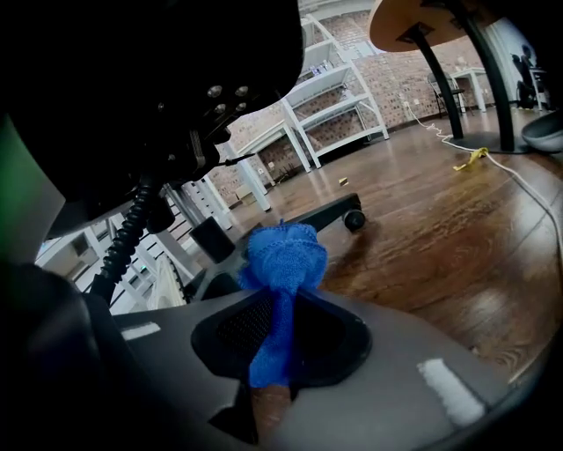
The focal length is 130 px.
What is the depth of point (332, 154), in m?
1.861
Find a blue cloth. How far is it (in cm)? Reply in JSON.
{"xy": [283, 255], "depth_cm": 10.4}
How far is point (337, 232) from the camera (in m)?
0.387
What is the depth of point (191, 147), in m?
0.131
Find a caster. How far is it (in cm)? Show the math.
Pixel: (354, 219)
Edges: (346, 227), (362, 211)
Size in pixels = √((362 − 346)² + (227 − 211)²) = 23 px
True size ≈ 5.9 cm
Distance from the camera = focal length × true size ÷ size in pixels = 130 × 5.9 ÷ 23 = 33.3 cm
